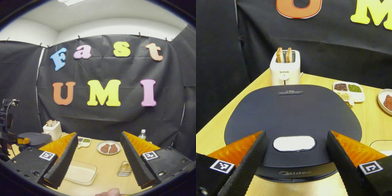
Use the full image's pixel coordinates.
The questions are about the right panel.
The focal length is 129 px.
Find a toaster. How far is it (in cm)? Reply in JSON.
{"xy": [285, 67], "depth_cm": 45.1}
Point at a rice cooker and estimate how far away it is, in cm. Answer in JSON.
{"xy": [293, 116], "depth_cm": 17.4}
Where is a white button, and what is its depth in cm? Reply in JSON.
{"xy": [294, 143], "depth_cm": 13.3}
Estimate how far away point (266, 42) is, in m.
0.773
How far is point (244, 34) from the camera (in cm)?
76.1
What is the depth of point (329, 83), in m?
0.628
